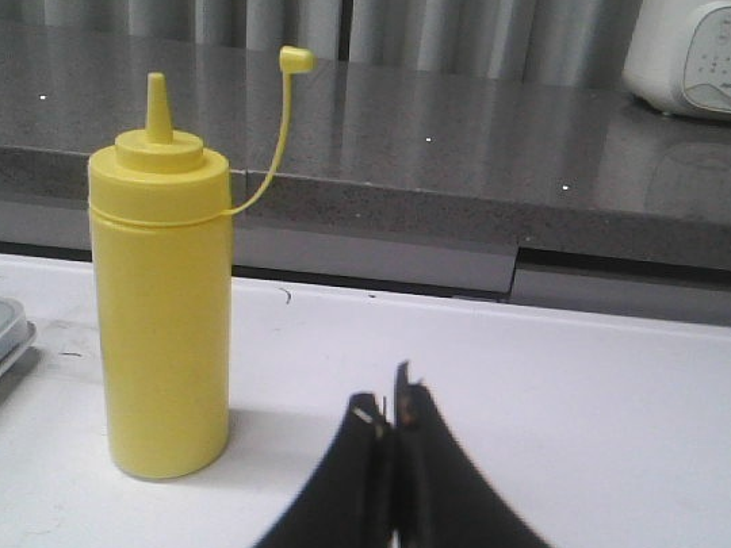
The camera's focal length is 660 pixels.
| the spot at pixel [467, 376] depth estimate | 46.2 centimetres. |
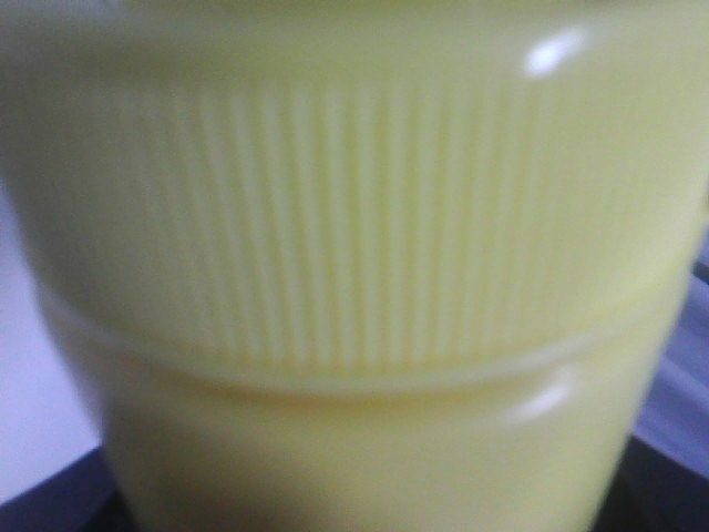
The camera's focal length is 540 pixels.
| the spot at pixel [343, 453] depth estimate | 6.1 centimetres. |
